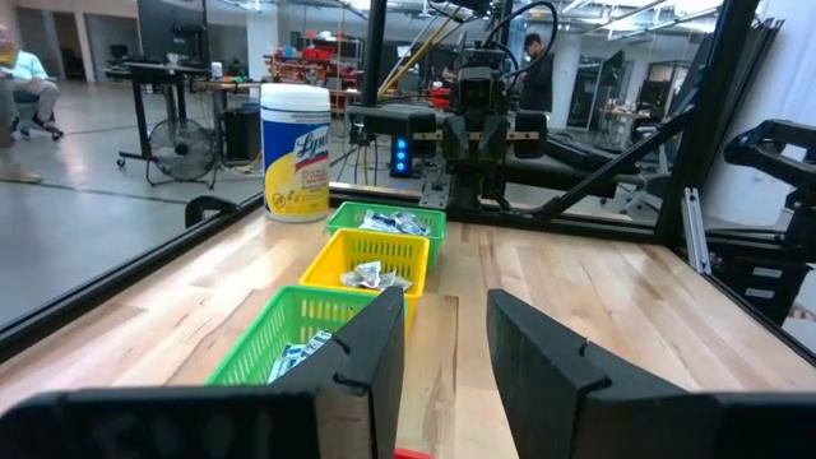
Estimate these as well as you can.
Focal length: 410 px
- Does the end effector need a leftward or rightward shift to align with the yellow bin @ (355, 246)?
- left
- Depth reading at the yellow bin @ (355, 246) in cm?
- around 52.5 cm
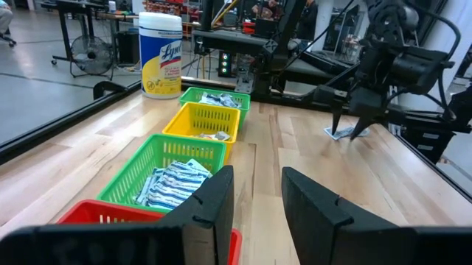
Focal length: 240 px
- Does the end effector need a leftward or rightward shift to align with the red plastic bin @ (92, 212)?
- left
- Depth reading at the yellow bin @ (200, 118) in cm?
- around 51.5 cm
